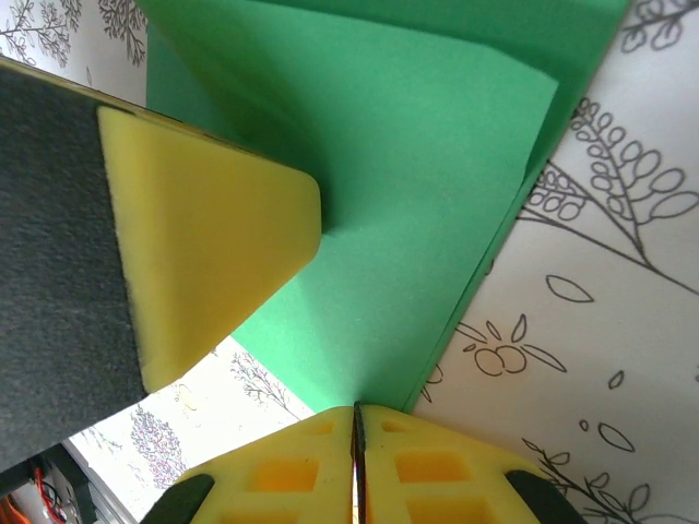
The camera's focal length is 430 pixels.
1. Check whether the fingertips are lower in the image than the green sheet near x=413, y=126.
Yes.
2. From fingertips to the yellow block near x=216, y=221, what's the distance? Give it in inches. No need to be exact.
Something like 2 in.
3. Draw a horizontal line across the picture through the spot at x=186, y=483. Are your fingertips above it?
Yes.
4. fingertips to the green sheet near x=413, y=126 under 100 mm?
Yes
